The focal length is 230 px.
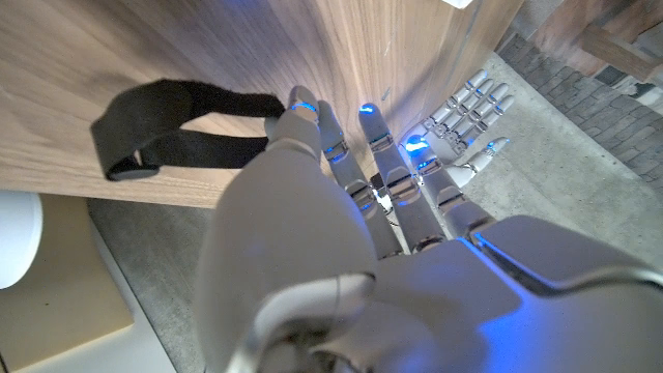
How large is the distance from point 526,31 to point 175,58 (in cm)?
85.5

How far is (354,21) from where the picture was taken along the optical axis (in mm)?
207

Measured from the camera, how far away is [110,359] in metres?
0.815

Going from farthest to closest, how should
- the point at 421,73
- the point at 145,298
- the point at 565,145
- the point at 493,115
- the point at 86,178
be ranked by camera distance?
1. the point at 145,298
2. the point at 565,145
3. the point at 421,73
4. the point at 493,115
5. the point at 86,178

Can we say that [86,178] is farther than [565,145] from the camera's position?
No

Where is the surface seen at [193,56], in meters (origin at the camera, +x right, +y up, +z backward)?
(-0.082, 0.076, -0.135)

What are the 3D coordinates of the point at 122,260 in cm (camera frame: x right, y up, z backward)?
(-96.8, -26.6, -106.0)

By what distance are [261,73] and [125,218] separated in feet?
4.277

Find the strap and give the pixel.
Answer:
(171, 128)

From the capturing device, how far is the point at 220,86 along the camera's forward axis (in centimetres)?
15.9

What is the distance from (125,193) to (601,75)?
939mm

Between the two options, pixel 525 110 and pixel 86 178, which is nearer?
pixel 86 178

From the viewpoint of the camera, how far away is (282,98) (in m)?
0.211

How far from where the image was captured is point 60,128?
11.5cm

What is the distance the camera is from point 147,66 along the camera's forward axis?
12.2cm

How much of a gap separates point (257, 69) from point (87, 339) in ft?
3.690

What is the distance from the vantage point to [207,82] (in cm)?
15.1

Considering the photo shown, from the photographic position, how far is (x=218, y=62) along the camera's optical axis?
0.481 ft
